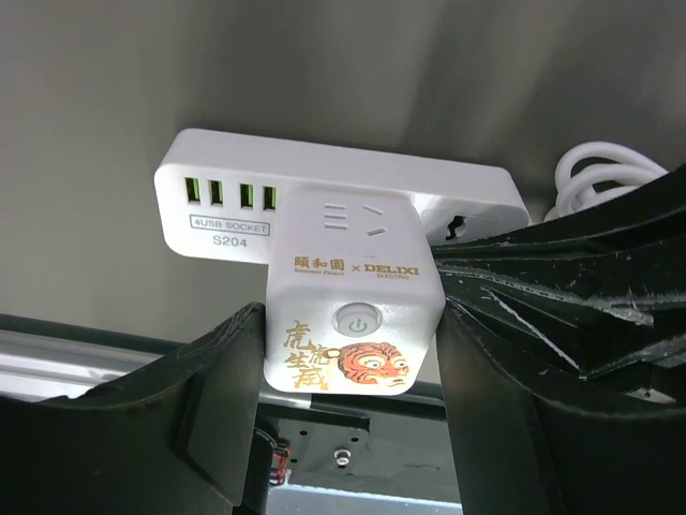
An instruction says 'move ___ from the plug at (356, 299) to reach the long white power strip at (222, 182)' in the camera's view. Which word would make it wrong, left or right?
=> Right.
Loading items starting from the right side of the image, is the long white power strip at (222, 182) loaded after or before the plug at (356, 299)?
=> After.
